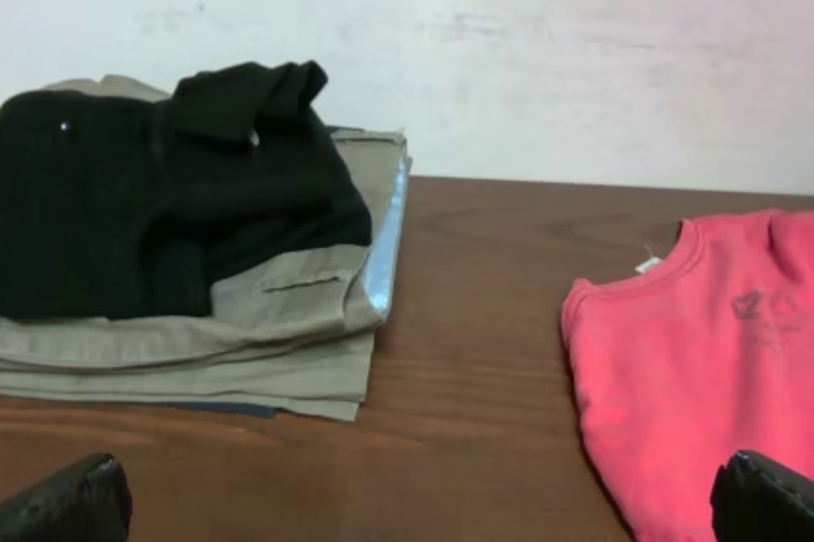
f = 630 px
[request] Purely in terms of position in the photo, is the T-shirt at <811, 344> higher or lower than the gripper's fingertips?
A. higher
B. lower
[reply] A. higher
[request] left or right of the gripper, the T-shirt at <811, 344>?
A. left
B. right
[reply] B. right
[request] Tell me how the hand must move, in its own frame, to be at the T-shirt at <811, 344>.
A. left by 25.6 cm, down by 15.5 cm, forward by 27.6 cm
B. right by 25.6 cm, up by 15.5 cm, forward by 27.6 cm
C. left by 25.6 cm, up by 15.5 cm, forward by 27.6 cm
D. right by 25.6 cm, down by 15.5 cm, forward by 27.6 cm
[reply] D. right by 25.6 cm, down by 15.5 cm, forward by 27.6 cm
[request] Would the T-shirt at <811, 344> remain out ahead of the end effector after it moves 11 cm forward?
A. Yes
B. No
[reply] A. Yes
